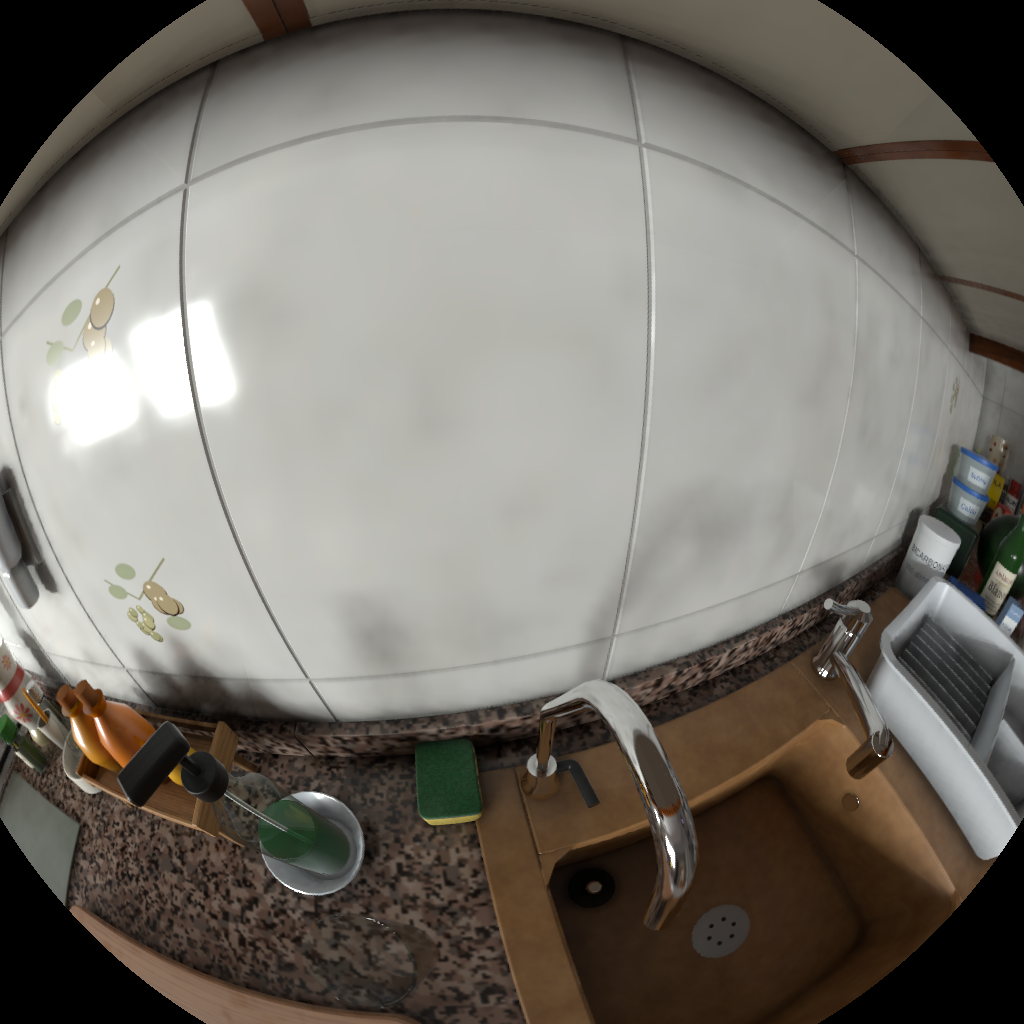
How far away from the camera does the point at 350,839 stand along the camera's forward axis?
0.668ft

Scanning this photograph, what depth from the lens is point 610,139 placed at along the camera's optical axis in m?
0.121

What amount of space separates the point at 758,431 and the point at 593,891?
0.504 meters

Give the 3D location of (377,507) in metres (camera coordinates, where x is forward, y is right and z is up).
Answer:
(0.197, -0.077, 0.003)

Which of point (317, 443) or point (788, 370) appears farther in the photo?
point (788, 370)

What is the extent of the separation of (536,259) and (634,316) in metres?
0.065

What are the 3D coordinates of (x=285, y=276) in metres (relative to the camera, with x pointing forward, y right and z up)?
(0.129, -0.115, 0.119)

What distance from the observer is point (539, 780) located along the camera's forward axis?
23.6cm

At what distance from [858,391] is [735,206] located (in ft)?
0.813

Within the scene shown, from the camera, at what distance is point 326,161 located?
0.336ft

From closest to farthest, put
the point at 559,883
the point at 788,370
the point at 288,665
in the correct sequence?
the point at 788,370 < the point at 288,665 < the point at 559,883

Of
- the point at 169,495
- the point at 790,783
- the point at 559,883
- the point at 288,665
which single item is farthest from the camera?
the point at 790,783

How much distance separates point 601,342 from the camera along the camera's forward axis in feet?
0.592

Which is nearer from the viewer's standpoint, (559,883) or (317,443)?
(317,443)

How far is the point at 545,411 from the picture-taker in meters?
0.193

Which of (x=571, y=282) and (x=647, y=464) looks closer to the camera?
(x=571, y=282)

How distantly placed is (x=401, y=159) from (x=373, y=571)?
0.241 metres

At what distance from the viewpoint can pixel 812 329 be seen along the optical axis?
0.198m

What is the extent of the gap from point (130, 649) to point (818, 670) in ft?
2.616

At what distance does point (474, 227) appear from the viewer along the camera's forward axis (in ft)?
0.458

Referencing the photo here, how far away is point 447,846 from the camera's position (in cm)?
21.2

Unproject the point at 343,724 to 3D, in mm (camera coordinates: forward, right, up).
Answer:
(277, -162, -204)

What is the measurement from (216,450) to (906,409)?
76.4cm
